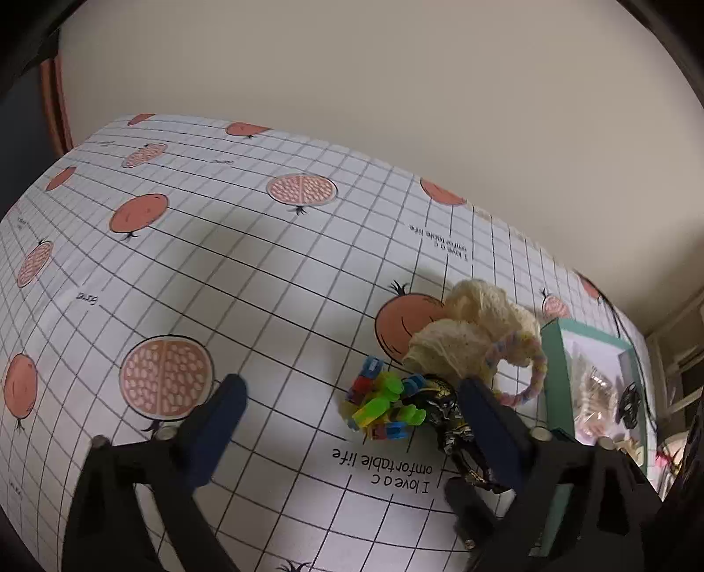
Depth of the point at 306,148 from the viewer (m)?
0.304 m or so.
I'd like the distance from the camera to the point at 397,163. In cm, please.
I'd estimate 35.4 cm.
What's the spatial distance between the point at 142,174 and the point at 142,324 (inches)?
About 8.6 in apart.
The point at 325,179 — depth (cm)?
27.4 cm from the camera.
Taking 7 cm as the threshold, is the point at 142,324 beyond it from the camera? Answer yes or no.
Yes.
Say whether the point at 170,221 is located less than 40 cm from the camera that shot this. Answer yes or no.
Yes.
